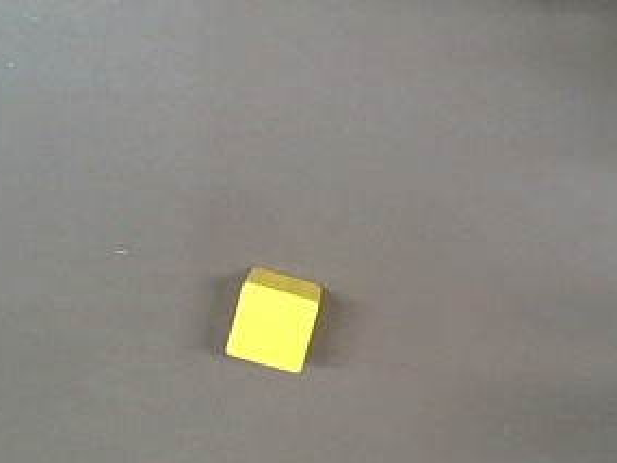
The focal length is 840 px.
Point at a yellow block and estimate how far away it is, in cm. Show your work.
Location: (278, 306)
Endpoints: (236, 309), (313, 330)
Size in pixels = sqrt((313 - 236)**2 + (330 - 309)**2) = 80 px
True size ~ 5.0 cm
Distance from the camera = focal length * true size / size in pixels = 840 * 5.0 / 80 = 52.5 cm
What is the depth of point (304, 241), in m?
0.570
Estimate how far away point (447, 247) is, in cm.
57.1
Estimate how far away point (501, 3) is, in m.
0.550
